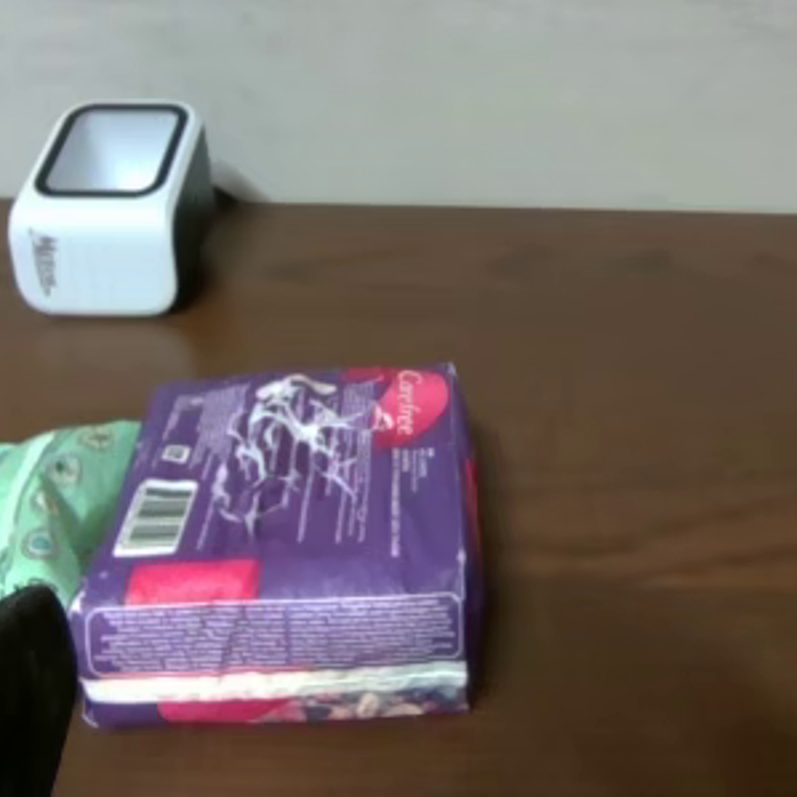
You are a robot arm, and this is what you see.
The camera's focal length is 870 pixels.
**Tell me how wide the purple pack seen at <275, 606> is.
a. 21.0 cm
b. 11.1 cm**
b

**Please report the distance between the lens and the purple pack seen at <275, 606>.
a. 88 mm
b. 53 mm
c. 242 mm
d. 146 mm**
c

